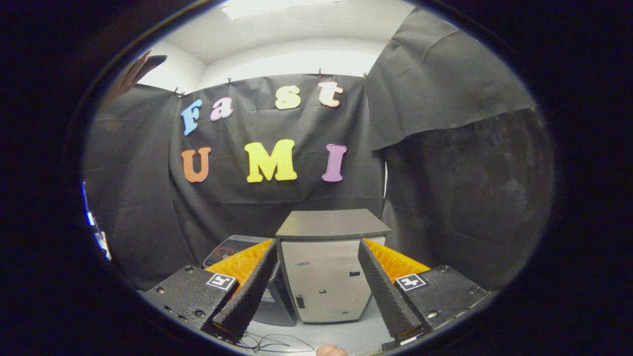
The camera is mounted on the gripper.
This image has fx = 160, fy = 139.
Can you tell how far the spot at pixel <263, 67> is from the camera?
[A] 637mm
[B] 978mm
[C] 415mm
[B] 978mm
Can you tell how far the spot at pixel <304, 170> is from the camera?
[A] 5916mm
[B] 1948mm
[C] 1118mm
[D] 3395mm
[C] 1118mm
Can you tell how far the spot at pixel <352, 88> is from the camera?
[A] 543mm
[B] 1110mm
[B] 1110mm
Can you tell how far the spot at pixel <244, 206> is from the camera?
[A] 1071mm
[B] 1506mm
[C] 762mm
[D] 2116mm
[A] 1071mm
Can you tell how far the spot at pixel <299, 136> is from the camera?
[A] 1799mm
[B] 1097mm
[B] 1097mm
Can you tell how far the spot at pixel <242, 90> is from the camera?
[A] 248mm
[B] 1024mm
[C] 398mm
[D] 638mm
[B] 1024mm
